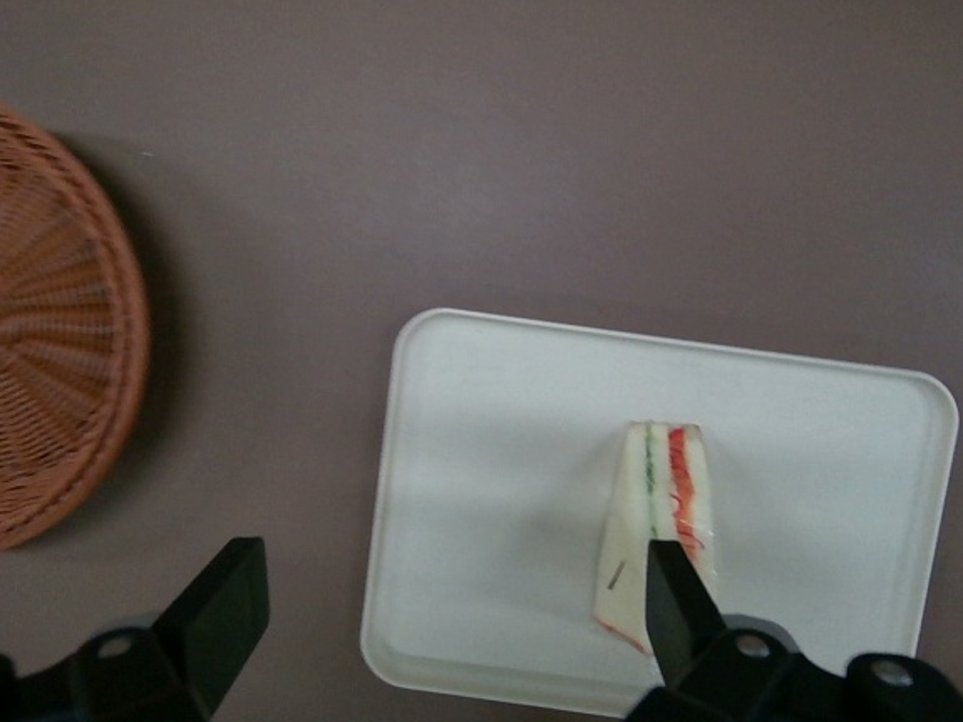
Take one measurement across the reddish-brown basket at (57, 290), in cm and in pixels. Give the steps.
Physical size ≈ 22.5 cm
Edges: (59, 144), (59, 518)
Size in pixels = 518 − 144 = 374 px
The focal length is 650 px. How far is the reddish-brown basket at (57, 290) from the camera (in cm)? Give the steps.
Depth = focal length × physical size ÷ size in pixels = 650 × 22.5 ÷ 374 = 39.1 cm
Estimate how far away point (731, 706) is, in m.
0.089
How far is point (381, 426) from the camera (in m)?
0.446
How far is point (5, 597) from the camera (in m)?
0.458
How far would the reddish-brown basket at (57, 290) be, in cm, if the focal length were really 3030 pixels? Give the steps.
Depth = focal length × physical size ÷ size in pixels = 3030 × 22.5 ÷ 374 = 182.3 cm
